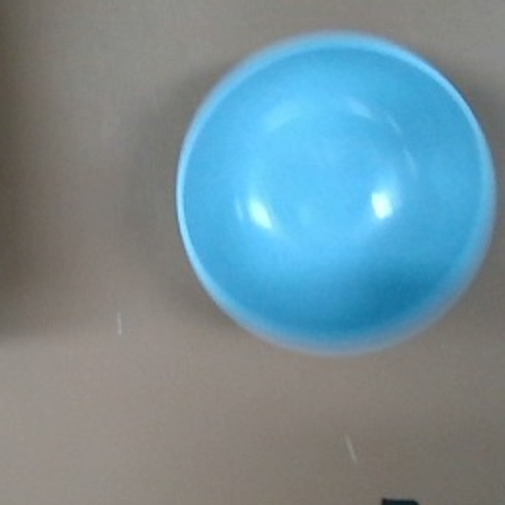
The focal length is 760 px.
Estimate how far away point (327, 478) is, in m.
0.41
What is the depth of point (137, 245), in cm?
39.3
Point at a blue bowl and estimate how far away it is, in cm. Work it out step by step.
Location: (337, 179)
Opposite edges: (335, 34), (335, 353)
Size in pixels = 353 - 34 = 319 px
True size ~ 14.3 cm
Depth = focal length * true size / size in pixels = 760 * 14.3 / 319 = 34.1 cm
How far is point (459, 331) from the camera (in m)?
0.39
